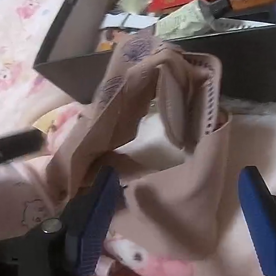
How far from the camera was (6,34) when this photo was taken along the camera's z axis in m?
0.570

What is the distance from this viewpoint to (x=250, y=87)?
0.636 feet

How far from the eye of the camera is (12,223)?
0.236 m

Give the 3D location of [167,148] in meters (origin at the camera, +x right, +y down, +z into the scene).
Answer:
(0.020, 0.007, 0.191)

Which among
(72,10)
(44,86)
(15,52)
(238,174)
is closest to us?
(238,174)

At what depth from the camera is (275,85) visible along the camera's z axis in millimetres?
184

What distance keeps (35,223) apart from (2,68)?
0.400 meters

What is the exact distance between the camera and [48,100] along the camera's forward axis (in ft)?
1.097

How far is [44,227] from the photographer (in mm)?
83

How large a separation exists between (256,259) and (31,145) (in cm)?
15.8

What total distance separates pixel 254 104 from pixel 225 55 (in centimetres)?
6.3

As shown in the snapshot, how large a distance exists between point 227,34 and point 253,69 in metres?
0.039

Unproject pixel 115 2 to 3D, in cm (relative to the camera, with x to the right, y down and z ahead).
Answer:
(-3.3, -17.0, 32.7)

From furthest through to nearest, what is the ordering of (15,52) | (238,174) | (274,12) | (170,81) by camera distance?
(15,52), (274,12), (238,174), (170,81)

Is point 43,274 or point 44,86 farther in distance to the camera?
point 44,86

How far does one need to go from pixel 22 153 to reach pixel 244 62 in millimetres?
161

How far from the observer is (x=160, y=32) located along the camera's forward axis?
22.1cm

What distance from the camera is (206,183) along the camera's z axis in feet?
0.438

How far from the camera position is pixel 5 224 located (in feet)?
0.776

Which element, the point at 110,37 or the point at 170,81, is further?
the point at 110,37

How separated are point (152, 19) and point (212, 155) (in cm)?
19.0

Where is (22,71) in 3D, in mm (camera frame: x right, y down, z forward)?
(-215, -113, 473)

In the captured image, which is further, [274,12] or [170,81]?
[274,12]
